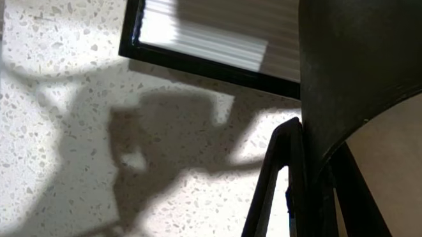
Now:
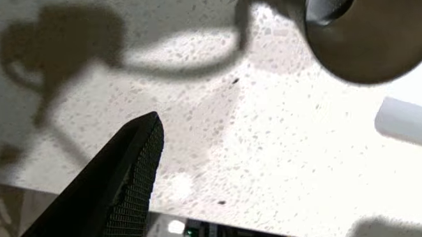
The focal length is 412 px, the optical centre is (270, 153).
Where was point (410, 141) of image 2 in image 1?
out of view
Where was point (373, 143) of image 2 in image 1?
out of view
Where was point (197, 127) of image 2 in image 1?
out of view
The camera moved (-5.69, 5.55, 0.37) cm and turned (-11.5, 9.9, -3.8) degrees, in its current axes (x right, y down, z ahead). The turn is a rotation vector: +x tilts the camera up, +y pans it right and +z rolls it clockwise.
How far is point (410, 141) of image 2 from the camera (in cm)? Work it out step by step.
Match in image 1: out of view, so can't triangulate
Depth ≈ 38.4 cm
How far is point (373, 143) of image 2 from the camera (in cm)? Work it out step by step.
Match in image 1: out of view, so can't triangulate
Depth ≈ 37.8 cm
